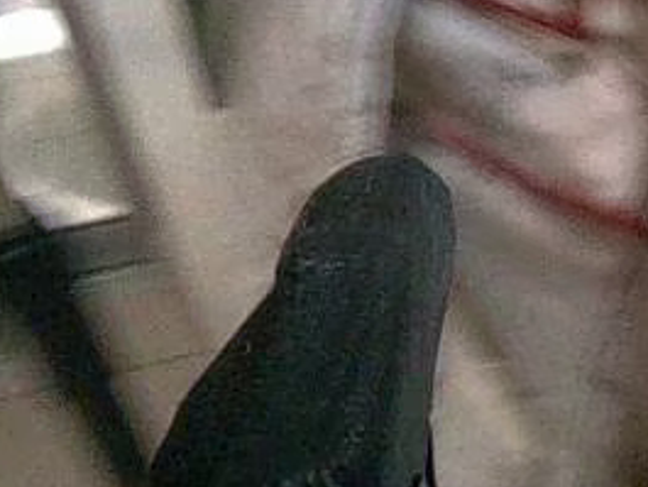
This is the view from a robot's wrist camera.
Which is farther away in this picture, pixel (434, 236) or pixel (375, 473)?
pixel (434, 236)

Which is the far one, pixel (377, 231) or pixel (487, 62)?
pixel (487, 62)

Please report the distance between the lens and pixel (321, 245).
80 millimeters

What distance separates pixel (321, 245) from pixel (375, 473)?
21 millimeters

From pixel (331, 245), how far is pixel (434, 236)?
12 millimeters

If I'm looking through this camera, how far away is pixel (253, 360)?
71 millimeters

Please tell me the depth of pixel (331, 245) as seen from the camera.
80 millimeters

